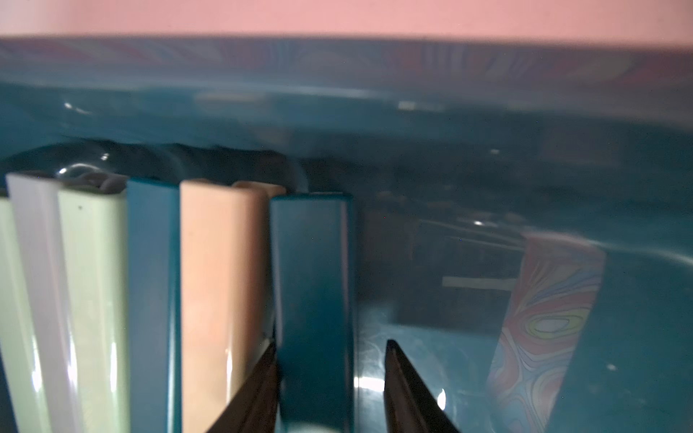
Prompt: In image space from the wrist cam, does the gripper go up or down toward the teal case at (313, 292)?
Response: Up.

